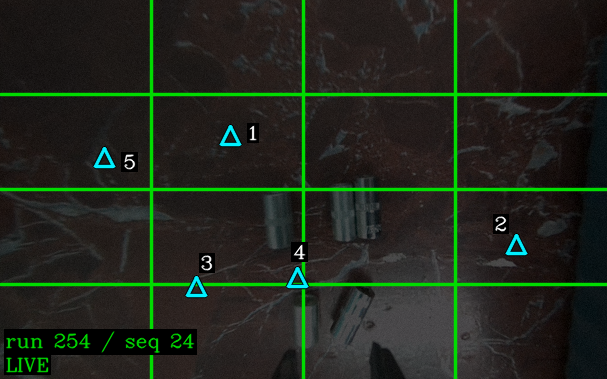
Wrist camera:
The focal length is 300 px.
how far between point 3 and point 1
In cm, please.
7.4
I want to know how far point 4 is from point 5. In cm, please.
10.9
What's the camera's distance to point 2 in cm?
13.2
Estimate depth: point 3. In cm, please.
16.1
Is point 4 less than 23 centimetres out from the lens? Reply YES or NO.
YES
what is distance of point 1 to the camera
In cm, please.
14.9
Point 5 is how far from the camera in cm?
16.0
